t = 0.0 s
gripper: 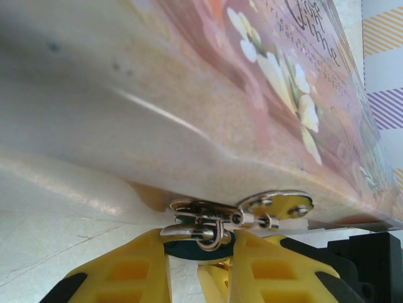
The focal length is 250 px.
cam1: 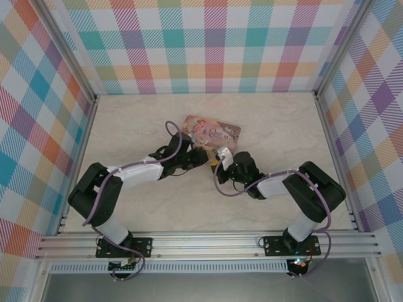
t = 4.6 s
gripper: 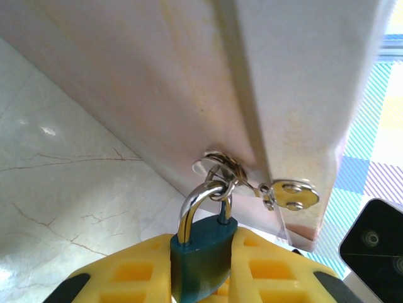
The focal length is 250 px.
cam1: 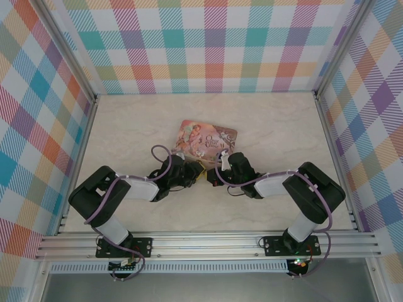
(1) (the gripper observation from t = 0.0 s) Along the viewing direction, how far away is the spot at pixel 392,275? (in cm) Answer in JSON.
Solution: {"value_cm": 12.1}
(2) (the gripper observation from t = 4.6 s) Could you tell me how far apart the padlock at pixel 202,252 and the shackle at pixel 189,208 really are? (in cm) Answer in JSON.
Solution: {"value_cm": 1.4}
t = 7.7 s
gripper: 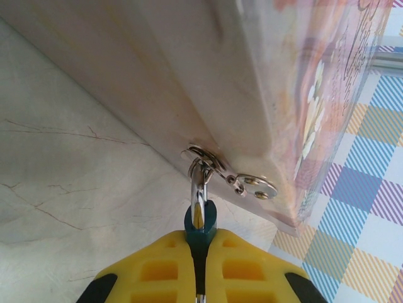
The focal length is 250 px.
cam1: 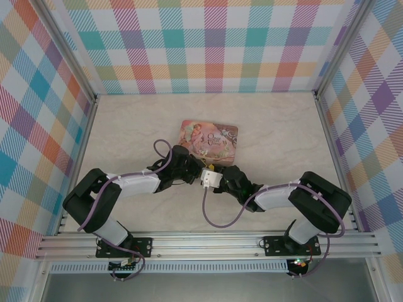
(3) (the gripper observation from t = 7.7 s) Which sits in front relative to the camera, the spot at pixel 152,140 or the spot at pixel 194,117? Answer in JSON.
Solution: {"value": "spot at pixel 194,117"}
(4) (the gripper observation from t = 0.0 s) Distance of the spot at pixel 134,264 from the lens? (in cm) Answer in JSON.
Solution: {"value_cm": 7.0}
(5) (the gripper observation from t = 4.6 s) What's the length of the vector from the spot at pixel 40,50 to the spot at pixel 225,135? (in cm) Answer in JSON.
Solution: {"value_cm": 5.7}
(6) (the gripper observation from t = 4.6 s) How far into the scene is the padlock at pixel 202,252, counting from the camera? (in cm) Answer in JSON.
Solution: {"value_cm": 7.5}
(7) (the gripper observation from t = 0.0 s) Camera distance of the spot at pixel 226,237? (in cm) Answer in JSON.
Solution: {"value_cm": 7.6}
